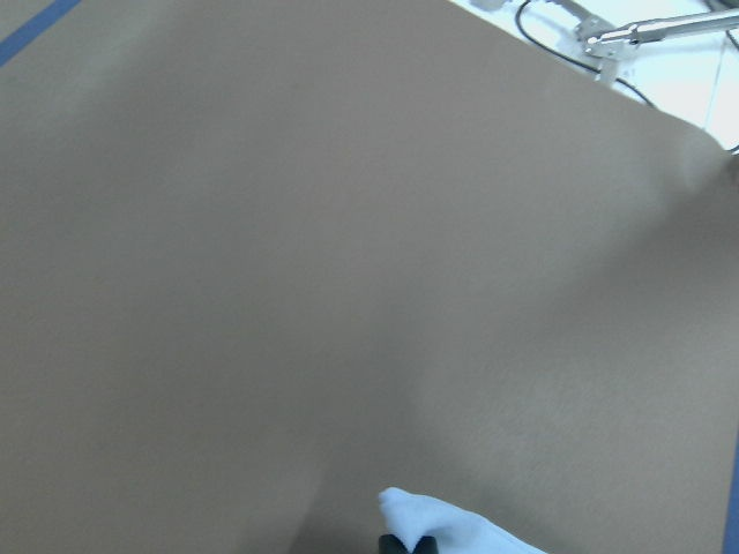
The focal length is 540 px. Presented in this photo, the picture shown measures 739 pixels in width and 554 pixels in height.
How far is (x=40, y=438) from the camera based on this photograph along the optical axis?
194mm

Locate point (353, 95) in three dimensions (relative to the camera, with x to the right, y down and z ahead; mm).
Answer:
(-9, -99, 289)

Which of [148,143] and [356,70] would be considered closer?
[148,143]

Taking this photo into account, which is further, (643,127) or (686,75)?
(686,75)

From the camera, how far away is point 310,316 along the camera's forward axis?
0.23 meters

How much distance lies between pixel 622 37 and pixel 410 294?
15.85 inches

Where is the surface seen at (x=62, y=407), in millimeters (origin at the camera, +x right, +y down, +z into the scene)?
(-114, 48, 199)

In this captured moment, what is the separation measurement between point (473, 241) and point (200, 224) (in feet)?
0.43

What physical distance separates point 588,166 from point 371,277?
0.15 meters

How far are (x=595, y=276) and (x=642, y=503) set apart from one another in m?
0.11

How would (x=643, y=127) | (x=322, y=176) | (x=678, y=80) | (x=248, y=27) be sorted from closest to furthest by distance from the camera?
1. (x=322, y=176)
2. (x=248, y=27)
3. (x=643, y=127)
4. (x=678, y=80)

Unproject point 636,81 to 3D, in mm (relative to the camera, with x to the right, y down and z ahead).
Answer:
(250, -187, 502)

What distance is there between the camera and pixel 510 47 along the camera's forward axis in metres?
0.33

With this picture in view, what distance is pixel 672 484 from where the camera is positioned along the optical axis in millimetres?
237

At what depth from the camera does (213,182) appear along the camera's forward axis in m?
0.25

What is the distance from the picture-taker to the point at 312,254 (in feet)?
0.81

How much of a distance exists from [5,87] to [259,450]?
0.671ft

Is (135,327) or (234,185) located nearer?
(135,327)

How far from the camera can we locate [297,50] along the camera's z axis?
0.962 feet

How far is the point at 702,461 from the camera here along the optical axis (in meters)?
0.24

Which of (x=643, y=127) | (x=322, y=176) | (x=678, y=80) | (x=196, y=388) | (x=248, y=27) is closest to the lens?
(x=196, y=388)

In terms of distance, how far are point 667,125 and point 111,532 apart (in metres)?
0.36

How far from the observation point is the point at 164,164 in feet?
0.82
